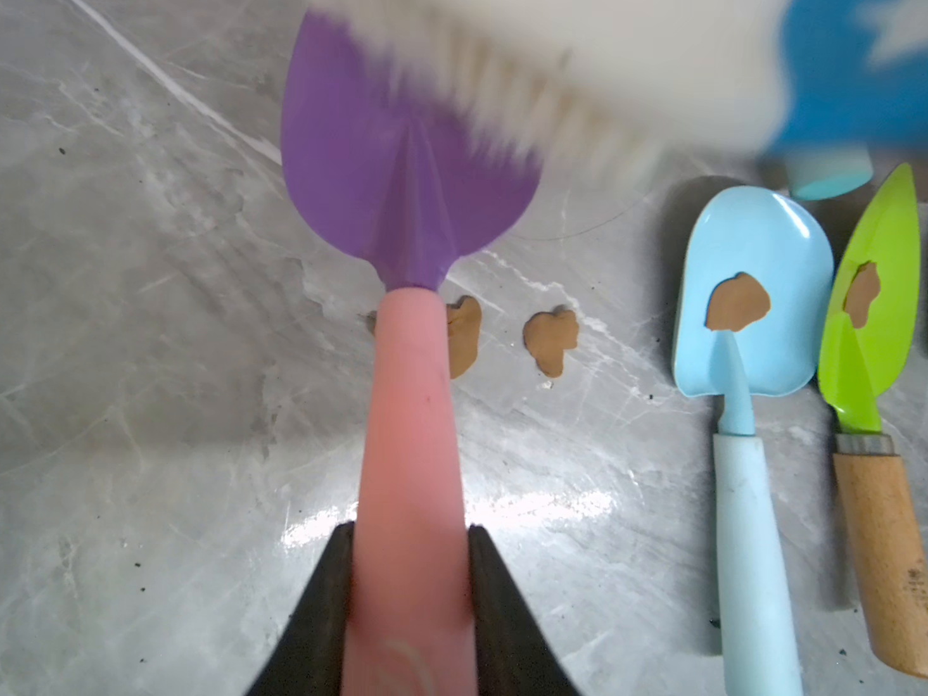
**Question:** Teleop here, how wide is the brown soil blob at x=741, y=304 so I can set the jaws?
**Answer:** Just about 2.9 cm.

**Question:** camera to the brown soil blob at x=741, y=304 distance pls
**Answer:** Estimated at 19.4 cm.

